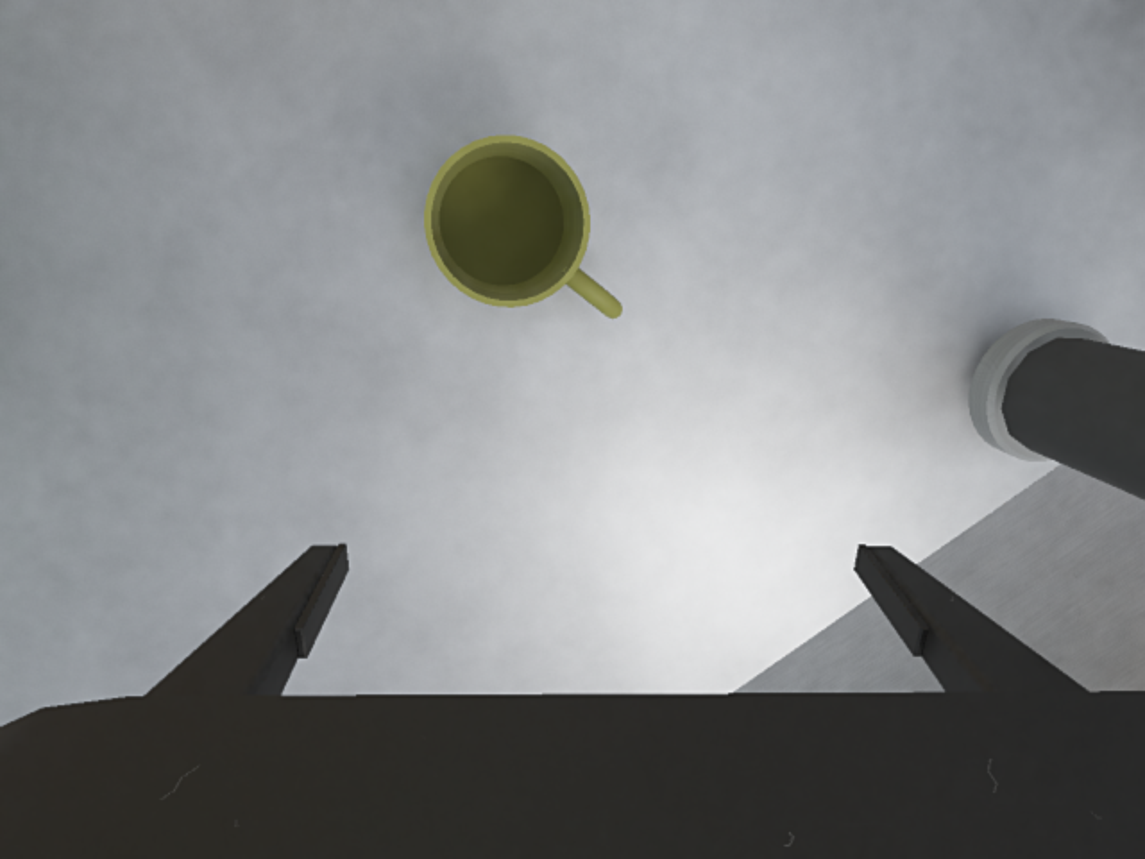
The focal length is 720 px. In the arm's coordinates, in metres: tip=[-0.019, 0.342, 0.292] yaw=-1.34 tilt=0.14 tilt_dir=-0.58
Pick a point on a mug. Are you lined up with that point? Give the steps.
Mug: pixel (512, 224)
Going straight down, the gripper lands at: (517, 327)
Error right in the picture ≈ -0.002 m
Error up in the picture ≈ 0.057 m
Picture right, in the arm's axes = (cos(yaw), sin(yaw)) = (cos(-1.34), sin(-1.34)) = (0.229, -0.973)
Picture up, in the arm's axes = (-sin(yaw), cos(yaw)) = (0.973, 0.229)
Move = error right × picture right + error up × picture up = -0.002 × (0.229, -0.973) + 0.057 × (0.973, 0.229) = (0.055, 0.015) m
Goal = tip + move = (-0.019, 0.342) + (0.055, 0.015) = (0.036, 0.357) m
Distance to move = √(0.055² + 0.015²) = 0.057 m
Lined up (within 0.02 m)? 0.057 ≥ 0.02, so no
